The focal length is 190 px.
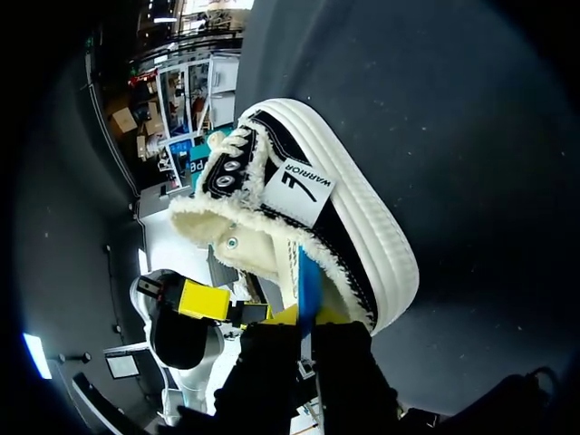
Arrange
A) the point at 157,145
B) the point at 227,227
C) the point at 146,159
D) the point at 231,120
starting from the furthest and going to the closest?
the point at 146,159 > the point at 157,145 > the point at 231,120 > the point at 227,227

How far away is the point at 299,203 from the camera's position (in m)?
0.10

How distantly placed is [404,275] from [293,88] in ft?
0.67

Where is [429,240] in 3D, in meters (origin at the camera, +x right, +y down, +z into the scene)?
(0.071, 0.005, 0.090)

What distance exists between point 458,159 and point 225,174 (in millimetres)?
131

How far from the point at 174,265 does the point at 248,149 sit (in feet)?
11.85

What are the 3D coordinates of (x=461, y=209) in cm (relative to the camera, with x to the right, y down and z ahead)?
(7.6, -1.0, 6.8)

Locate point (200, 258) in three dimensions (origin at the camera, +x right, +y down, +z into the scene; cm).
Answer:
(-181.7, 49.6, 303.1)

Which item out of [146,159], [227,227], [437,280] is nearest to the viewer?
[437,280]

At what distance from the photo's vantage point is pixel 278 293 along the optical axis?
491 mm

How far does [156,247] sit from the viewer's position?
2.84 m

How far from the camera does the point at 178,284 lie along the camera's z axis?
166 millimetres

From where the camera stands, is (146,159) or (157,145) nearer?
(157,145)

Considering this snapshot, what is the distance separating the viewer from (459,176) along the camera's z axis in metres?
0.06

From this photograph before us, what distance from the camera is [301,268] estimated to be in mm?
94

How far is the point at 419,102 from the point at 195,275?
3529 mm

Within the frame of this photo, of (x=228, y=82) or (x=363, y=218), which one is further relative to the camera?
(x=228, y=82)

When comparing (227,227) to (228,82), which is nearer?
(227,227)

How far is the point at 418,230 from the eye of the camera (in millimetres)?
95

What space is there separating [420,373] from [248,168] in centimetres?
20.9

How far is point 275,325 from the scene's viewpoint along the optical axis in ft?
0.24

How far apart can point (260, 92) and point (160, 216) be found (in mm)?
3816

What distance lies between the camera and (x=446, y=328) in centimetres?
8.3
